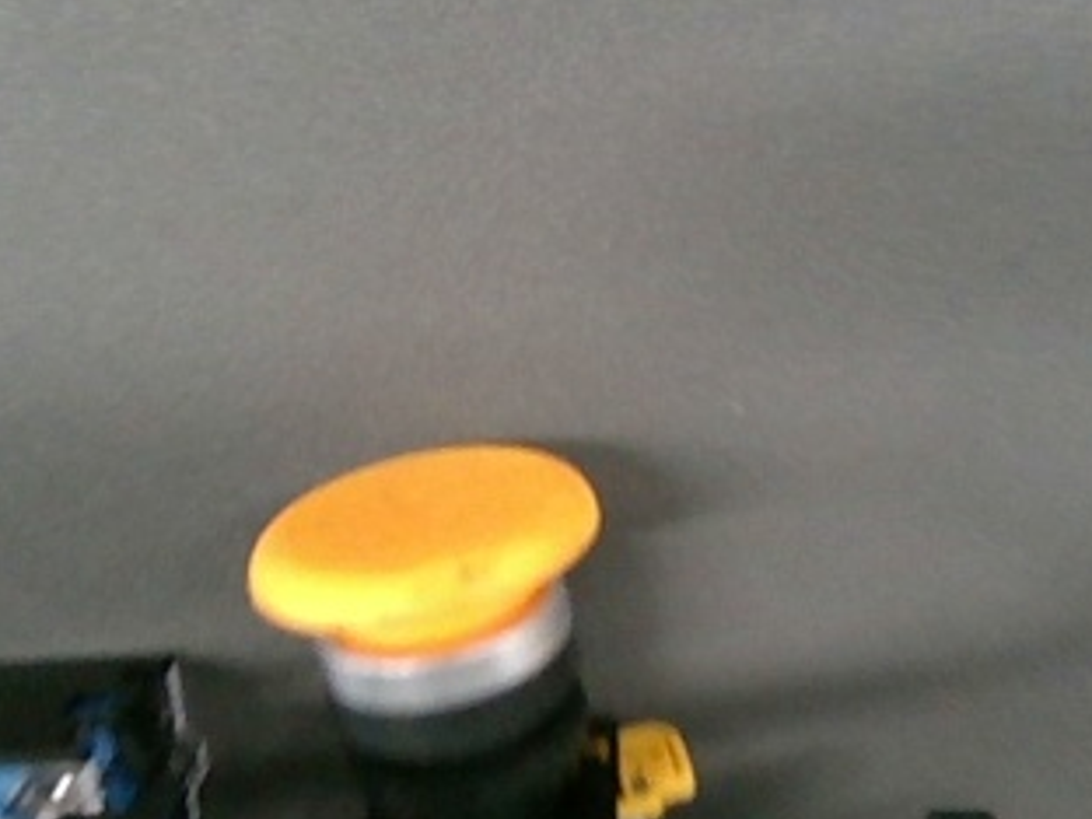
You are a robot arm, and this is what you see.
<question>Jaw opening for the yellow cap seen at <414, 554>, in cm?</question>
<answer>3.9 cm.</answer>
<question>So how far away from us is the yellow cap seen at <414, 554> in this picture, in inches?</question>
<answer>5.7 in.</answer>
